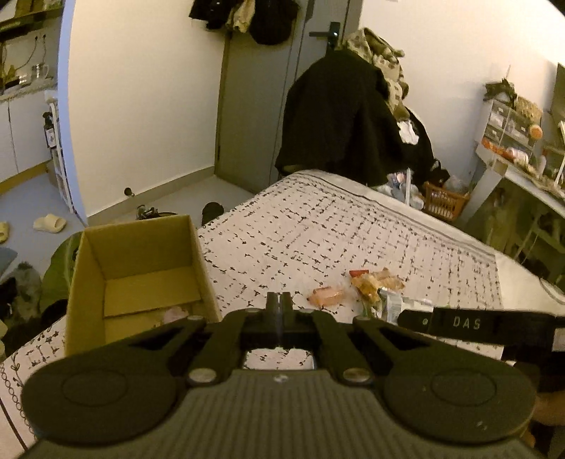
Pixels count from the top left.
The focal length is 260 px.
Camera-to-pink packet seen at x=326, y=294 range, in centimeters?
36.4 cm

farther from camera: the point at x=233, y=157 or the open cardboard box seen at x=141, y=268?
the point at x=233, y=157

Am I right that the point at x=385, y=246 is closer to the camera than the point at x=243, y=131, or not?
yes

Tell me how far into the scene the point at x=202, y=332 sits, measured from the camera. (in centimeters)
8.5 cm

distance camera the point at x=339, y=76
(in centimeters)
61.4 cm

